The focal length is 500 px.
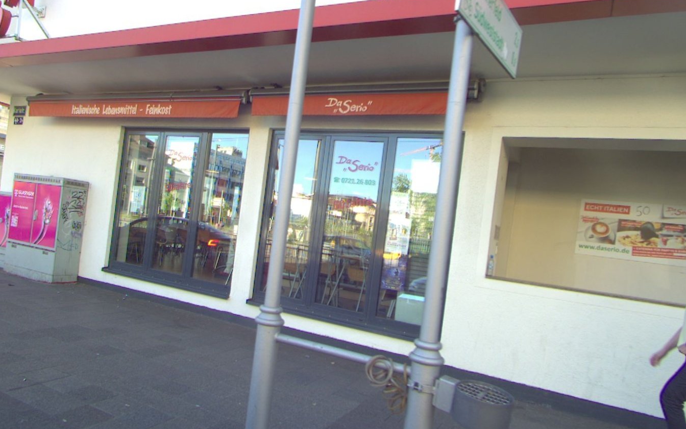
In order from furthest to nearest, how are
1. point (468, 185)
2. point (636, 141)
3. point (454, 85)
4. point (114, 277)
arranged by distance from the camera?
point (114, 277) → point (468, 185) → point (636, 141) → point (454, 85)

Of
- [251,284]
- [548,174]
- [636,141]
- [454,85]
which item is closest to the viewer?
[454,85]

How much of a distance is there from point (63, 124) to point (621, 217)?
916cm

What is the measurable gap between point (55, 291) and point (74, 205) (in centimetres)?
152

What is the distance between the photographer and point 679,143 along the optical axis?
17.1ft

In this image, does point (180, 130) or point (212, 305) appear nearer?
point (212, 305)

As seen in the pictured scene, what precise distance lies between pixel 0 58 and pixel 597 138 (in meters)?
8.00

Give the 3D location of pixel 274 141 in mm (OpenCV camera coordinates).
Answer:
(-966, -988, 7040)

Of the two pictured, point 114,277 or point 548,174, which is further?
point 114,277

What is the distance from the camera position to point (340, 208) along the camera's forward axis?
6.60 meters

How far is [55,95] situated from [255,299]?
5.42 metres

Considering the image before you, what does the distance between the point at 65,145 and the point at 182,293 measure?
3.86 meters

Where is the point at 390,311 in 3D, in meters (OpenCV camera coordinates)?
(0.63, 1.29, 6.97)

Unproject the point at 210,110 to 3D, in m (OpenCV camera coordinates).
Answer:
(-1.87, -1.40, 6.98)

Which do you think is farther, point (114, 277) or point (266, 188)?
point (114, 277)

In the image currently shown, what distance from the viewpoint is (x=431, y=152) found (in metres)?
13.0

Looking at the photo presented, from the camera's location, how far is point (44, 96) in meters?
8.66

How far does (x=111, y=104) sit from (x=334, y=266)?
14.5 ft

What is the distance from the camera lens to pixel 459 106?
2.27m

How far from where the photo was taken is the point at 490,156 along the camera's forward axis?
576 cm

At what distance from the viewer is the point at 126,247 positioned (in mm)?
8533

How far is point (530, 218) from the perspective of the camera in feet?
24.6

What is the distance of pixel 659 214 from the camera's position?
6.89 metres
